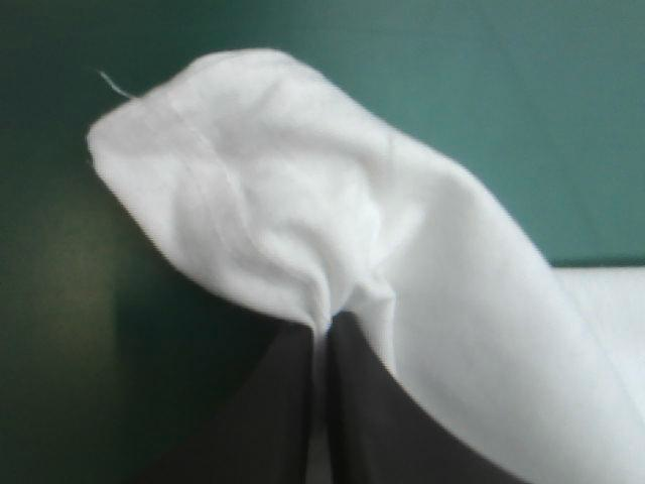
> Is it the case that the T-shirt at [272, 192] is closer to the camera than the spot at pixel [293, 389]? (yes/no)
No.
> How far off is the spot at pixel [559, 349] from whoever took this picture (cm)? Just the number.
12.0
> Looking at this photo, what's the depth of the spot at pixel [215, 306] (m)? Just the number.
0.125
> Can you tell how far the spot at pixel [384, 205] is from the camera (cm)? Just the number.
11.9
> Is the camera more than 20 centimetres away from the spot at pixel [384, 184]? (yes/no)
No.
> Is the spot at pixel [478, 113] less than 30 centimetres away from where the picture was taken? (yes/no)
Yes.
